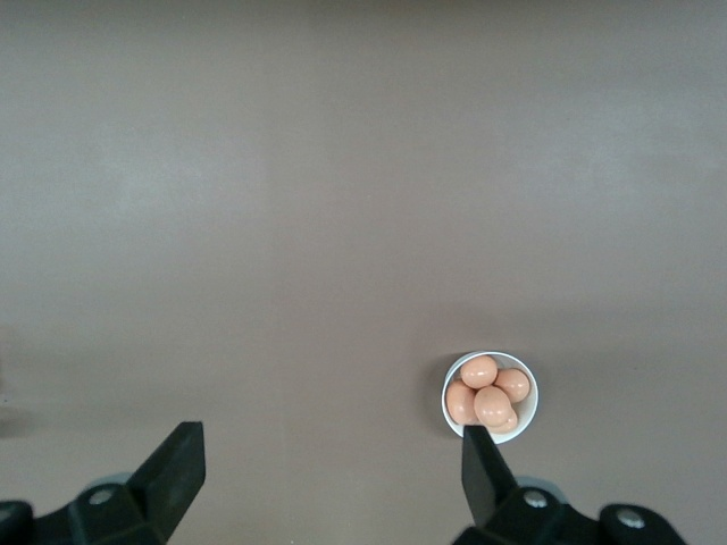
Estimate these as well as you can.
Can I get the width of the brown egg at column 478, row 374 in mm? 46mm
